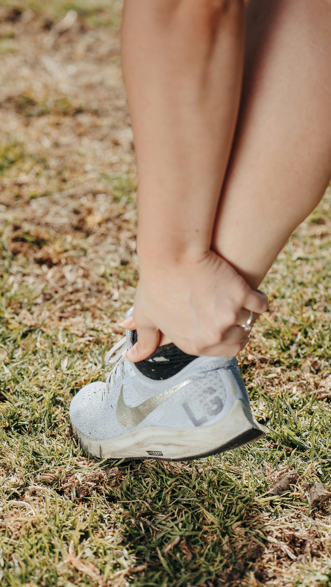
Give me the depth of the nike swoosh logo.
[a] 459 millimeters
[b] 792 millimeters
Answer: [b] 792 millimeters
Tell me how far it is between the nike swoosh logo at pixel x=143, y=407 and pixel x=315, y=495.
[a] 60 millimeters
[b] 263 millimeters
[c] 126 millimeters
[d] 549 millimeters
Answer: [b] 263 millimeters
What's the distance to the black ankle sock from the camera position?
[a] 782 millimeters
[b] 448 millimeters
Answer: [a] 782 millimeters
Measured from the camera, is pixel x=214, y=425 farther than pixel x=93, y=478?
[a] No
[b] Yes
Answer: [a] No
Find the distance between the nike sneaker at pixel x=164, y=411 and the black ankle sock at pixel x=163, y=361.
[a] 14 millimeters
[b] 30 millimeters
[c] 144 millimeters
[d] 66 millimeters
Answer: [d] 66 millimeters
Could you estimate how far the white midsole is from the camera?
[a] 1484 millimeters
[b] 199 millimeters
[c] 389 millimeters
[d] 760 millimeters
Answer: [d] 760 millimeters
